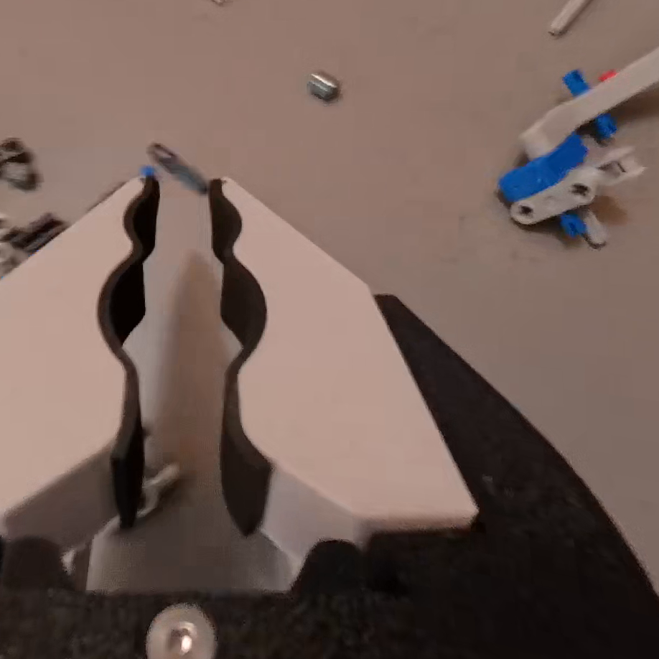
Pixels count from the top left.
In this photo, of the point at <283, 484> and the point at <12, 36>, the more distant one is the point at <12, 36>.
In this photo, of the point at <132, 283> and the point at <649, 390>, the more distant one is the point at <649, 390>.
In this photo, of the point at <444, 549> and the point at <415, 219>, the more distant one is the point at <415, 219>.
